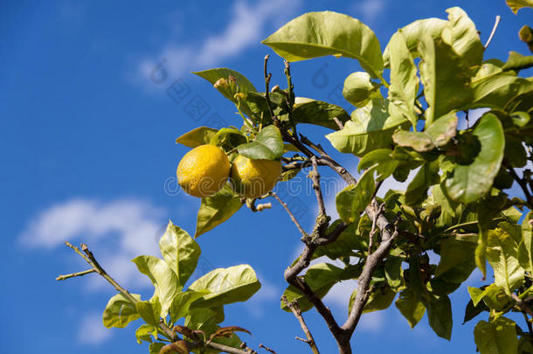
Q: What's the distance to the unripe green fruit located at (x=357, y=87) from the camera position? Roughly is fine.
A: ~0.89 m
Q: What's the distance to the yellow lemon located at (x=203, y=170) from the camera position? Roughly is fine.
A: ~0.84 m
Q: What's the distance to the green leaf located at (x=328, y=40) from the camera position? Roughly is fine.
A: ~0.78 m
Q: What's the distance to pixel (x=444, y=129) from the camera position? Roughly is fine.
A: ~0.68 m
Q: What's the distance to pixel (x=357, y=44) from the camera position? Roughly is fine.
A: ~0.79 m
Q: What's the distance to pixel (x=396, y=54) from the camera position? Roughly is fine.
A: ~0.75 m
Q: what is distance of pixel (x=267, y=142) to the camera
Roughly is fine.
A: ~0.83 m
